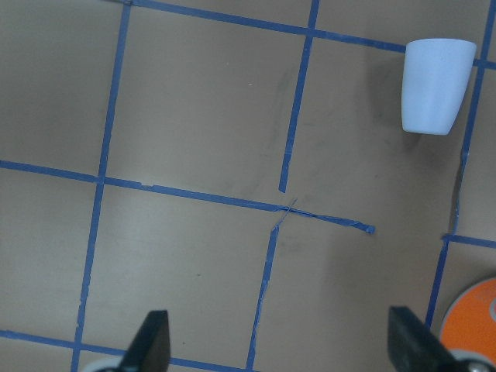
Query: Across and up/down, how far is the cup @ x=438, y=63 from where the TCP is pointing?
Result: 20.5 cm to the right and 17.4 cm up in the end effector's frame.
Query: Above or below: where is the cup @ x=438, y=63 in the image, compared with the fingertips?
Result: In the image, the cup @ x=438, y=63 is above the fingertips.
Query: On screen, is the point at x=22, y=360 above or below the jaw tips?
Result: In the picture, the point at x=22, y=360 is below the jaw tips.
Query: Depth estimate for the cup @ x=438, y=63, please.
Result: The cup @ x=438, y=63 sits about 41.7 cm away.
